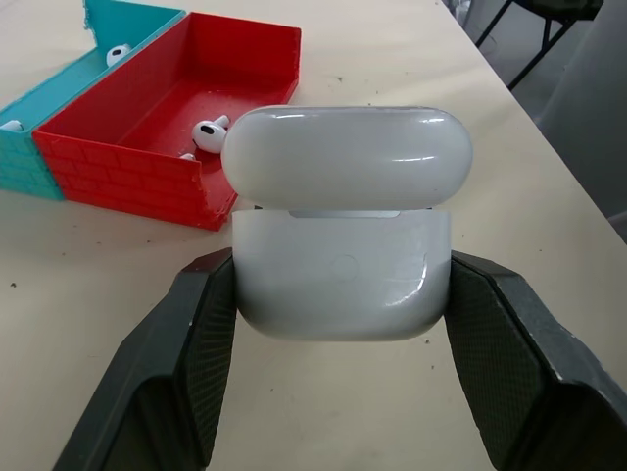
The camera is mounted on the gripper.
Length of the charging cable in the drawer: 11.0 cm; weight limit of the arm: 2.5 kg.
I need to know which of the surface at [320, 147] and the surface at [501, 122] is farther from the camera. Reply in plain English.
It would be the surface at [501, 122].
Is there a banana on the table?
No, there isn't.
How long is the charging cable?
11.0 cm
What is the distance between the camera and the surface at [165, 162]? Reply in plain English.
About 6.6 inches from the camera.
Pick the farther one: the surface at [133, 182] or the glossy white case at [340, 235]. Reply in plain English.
Probably the surface at [133, 182].
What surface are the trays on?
They are on a pale cream tabletop with some dark specks.
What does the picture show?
A gripper with dark jaws holds an open glossy white case above a table, with red and teal trays holding small white earbuds behind it.
